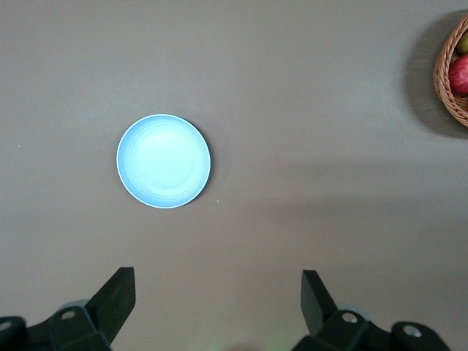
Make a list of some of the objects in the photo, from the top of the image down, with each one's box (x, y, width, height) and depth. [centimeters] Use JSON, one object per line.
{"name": "brown wicker basket", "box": [434, 15, 34, 112], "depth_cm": 52.6}
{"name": "light blue plate", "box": [117, 114, 94, 94], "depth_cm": 61.4}

